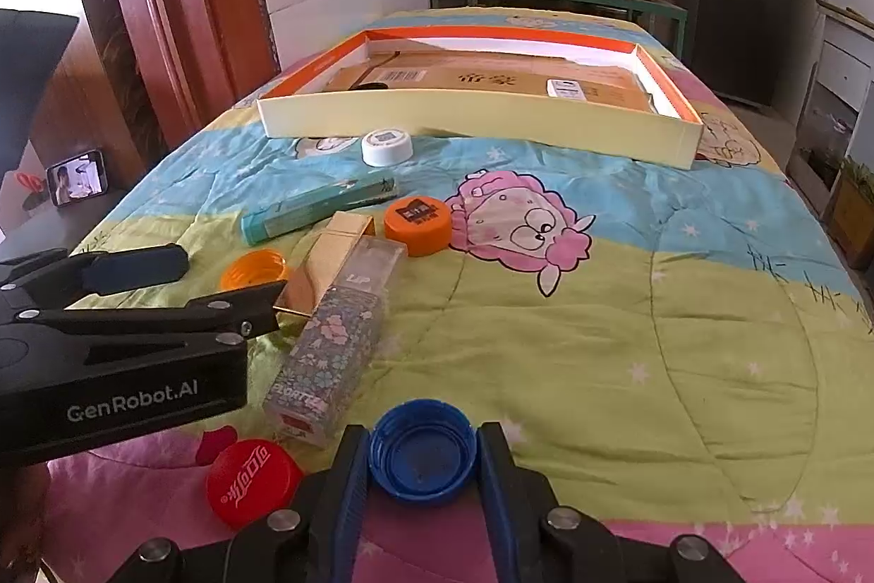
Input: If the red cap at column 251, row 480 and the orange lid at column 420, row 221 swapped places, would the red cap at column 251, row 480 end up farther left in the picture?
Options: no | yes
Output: no
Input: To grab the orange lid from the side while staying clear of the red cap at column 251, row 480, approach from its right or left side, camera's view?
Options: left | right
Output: right
